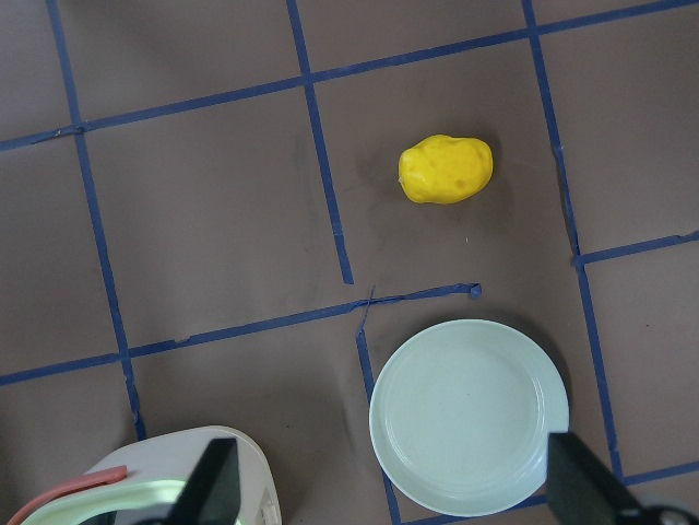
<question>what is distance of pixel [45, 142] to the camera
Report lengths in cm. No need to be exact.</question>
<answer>52 cm</answer>
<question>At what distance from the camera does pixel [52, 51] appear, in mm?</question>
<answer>520 mm</answer>
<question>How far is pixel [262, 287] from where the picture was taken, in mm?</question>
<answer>526 mm</answer>
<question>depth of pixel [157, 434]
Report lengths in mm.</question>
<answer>533 mm</answer>
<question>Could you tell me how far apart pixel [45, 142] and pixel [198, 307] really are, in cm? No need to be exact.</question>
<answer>23 cm</answer>
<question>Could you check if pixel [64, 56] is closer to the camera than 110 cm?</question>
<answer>yep</answer>
